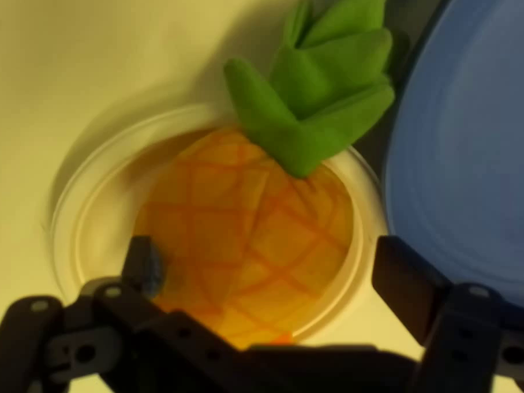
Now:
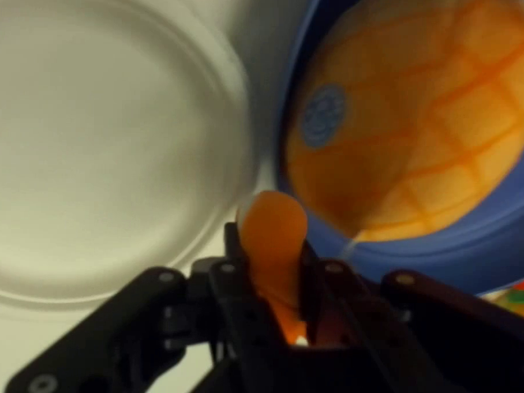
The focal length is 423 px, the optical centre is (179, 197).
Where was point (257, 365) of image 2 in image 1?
on the gripper
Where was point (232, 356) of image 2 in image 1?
on the gripper
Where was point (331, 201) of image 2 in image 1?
moved
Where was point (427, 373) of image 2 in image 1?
on the gripper
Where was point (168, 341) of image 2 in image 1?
on the gripper
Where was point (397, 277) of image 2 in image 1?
on the gripper
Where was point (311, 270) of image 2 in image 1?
on the gripper
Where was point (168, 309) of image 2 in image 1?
on the gripper
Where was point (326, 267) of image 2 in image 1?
on the gripper
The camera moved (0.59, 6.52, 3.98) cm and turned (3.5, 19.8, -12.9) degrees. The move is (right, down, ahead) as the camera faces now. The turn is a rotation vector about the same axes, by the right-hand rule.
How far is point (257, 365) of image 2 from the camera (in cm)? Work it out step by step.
In image 1: it moves with the camera, so can't triangulate
Estimated depth ≈ 8.1 cm
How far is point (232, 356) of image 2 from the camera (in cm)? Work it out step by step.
In image 1: it moves with the camera, so can't triangulate
Estimated depth ≈ 8.8 cm
